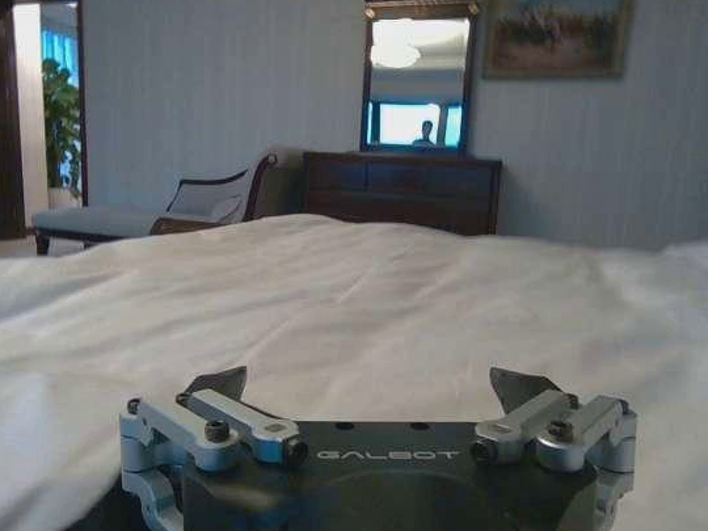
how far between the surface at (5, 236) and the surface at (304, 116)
The distance is about 2867 millimetres.

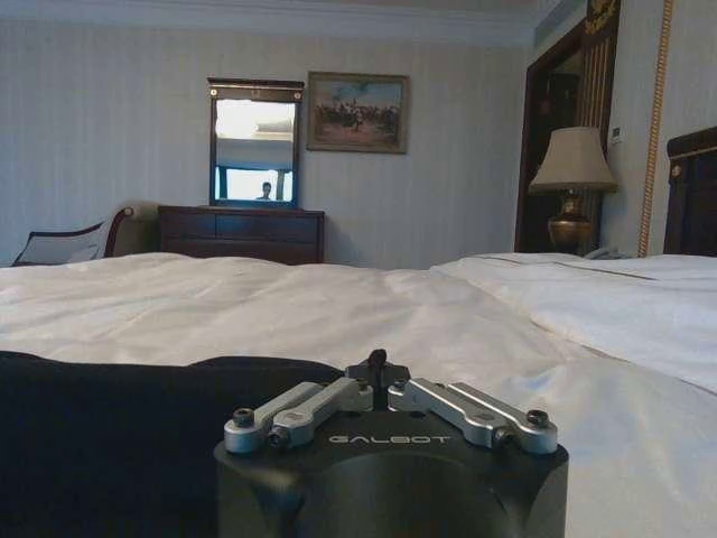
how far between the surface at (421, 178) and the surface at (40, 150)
The distance is about 3021 millimetres.

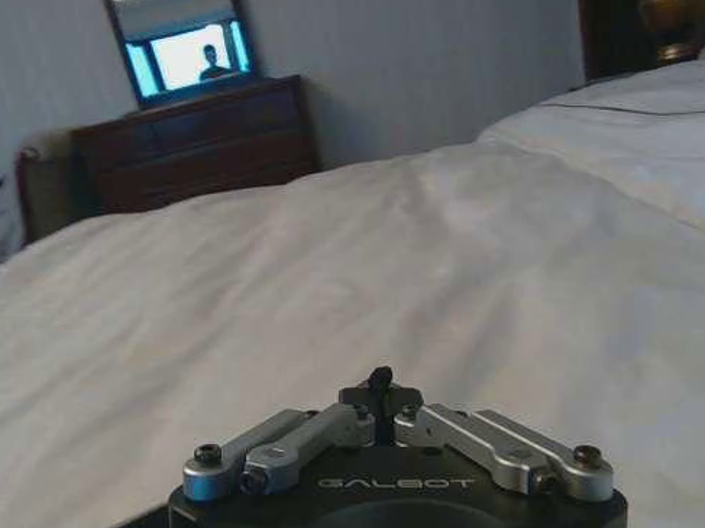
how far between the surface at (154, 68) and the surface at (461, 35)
The distance is about 1695 millimetres.

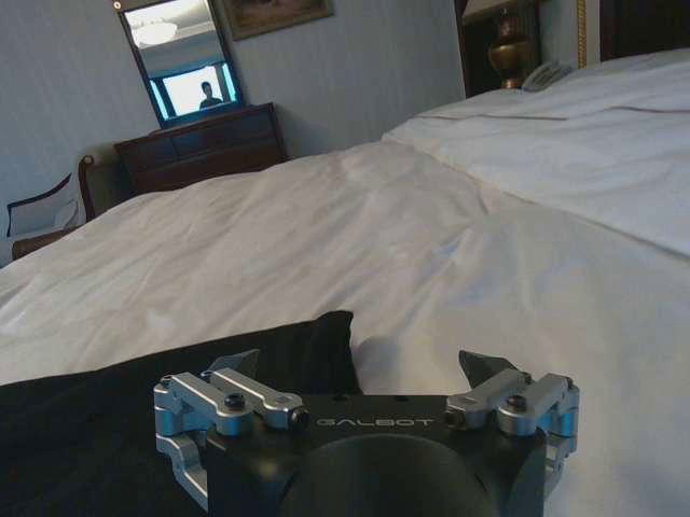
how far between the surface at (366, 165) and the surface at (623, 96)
The distance is about 584 millimetres.

